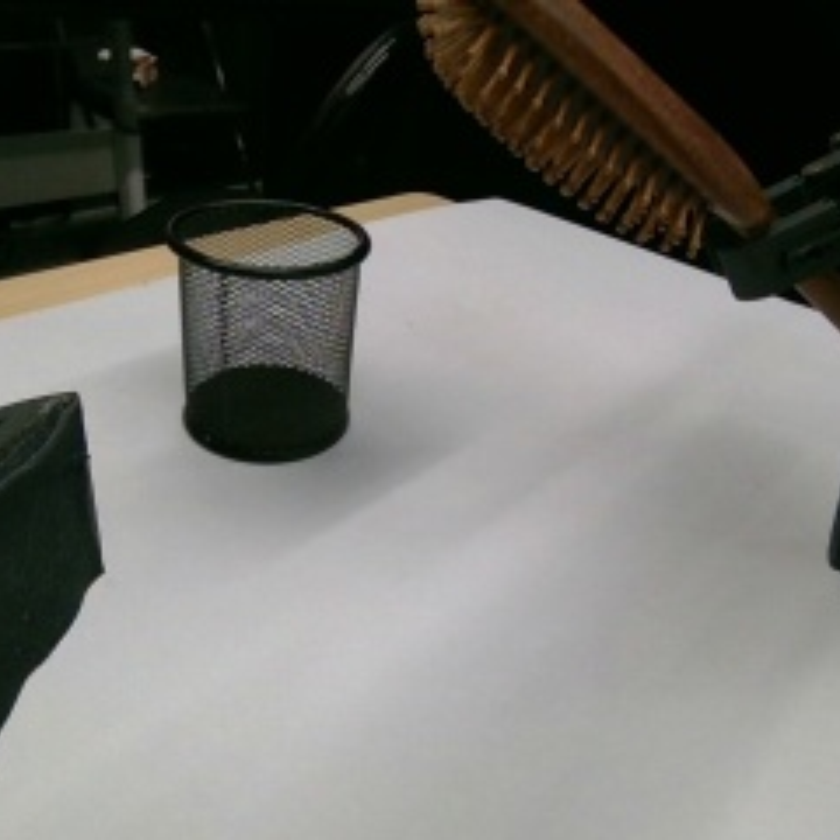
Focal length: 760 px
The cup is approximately 0.074 m in width.
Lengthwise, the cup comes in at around 0.128 m.
